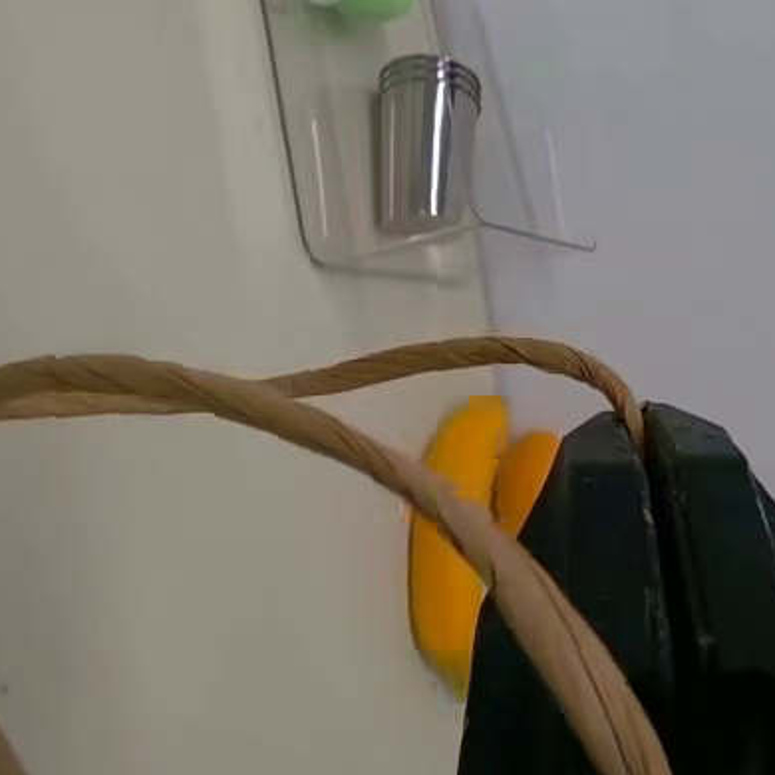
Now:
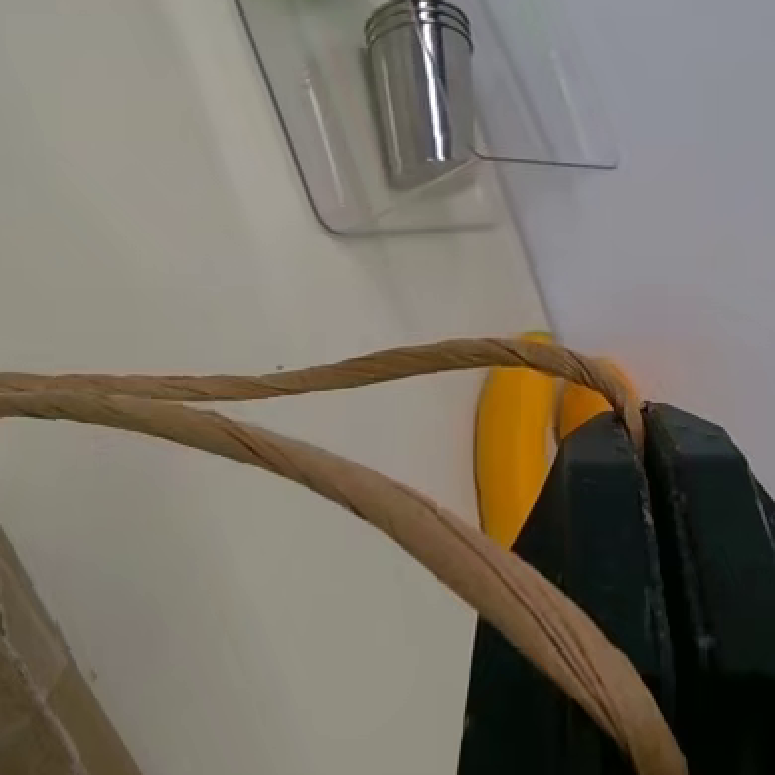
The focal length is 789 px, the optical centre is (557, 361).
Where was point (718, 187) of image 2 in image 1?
[686, 288]
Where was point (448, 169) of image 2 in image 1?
[439, 226]
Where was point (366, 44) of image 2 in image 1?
[378, 90]
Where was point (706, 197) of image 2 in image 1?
[673, 295]
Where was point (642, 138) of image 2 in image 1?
[622, 228]
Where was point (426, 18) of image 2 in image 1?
[442, 77]
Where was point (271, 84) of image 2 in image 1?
[283, 109]
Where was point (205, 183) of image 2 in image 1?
[204, 193]
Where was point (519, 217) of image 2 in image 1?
[489, 280]
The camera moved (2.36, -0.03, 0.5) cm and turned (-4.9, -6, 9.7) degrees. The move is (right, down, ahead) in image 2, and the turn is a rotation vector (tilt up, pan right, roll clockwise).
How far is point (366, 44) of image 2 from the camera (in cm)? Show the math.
In image 1: (378, 90)
Lens distortion: small
Without the rotation = (378, 90) rotated by (4.9, 6, -9.7) degrees = (410, 47)
Disparity in x = 410 - 366 = 44 px
Pixels from centre = 410 - 557 = -147 px
Depth = (focal length × move right - pixels from centre × move ahead) / disparity = (789 × 2.36 - (-147) × 0.5) / 44 = (1862.04 - (-73.5)) / 44 = 1935.54 / 44 = 44.0 cm
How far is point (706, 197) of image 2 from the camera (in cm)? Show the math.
In image 1: (673, 295)
Lens distortion: small
Without the rotation = (673, 295) rotated by (4.9, 6, -9.7) degrees = (741, 198)
Disparity in x = 741 - 706 = 35 px
Pixels from centre = 741 - 557 = 184 px
Depth = (focal length × move right - pixels from centre × move ahead) / disparity = (789 × 2.36 - 184 × 0.5) / 35 = (1862.04 - 92) / 35 = 1770.04 / 35 = 50.6 cm
